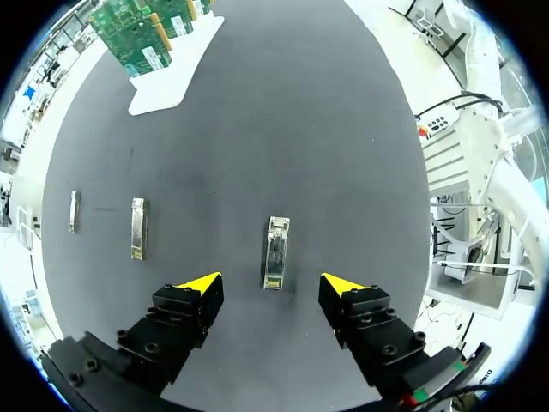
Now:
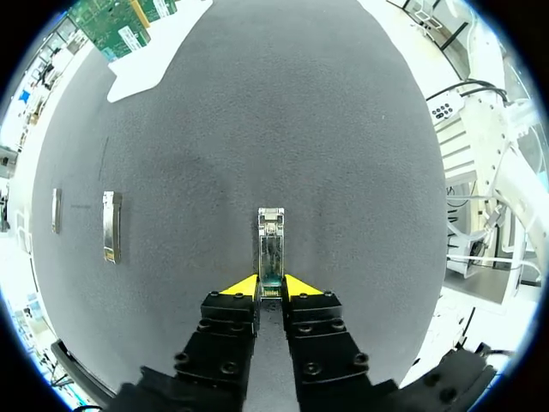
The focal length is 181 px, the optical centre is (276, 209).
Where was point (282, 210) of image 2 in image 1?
[288, 220]
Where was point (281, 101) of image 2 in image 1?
[289, 124]
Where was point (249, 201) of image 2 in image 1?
[261, 210]
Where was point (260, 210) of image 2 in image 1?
[271, 218]
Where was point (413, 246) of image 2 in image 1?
[403, 251]
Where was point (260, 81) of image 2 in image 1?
[271, 104]
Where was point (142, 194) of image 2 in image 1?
[167, 201]
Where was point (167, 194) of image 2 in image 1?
[191, 202]
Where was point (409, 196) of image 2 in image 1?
[401, 207]
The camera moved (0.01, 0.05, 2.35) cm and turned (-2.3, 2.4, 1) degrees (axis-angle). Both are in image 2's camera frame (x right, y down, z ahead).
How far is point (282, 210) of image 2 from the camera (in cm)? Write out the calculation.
Same point in image 1: (288, 220)
Lens distortion: small
Corrected for the turn = (288, 220) rotated by (2.3, -2.4, -1) degrees = (281, 213)
Shift in y = 213 − 210 = 3 px, too small to triangulate
Estimated depth ≈ 10.6 cm
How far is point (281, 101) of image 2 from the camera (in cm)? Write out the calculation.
Same point in image 1: (289, 124)
Lens distortion: too large to triangulate
Estimated depth ≈ 11.6 cm
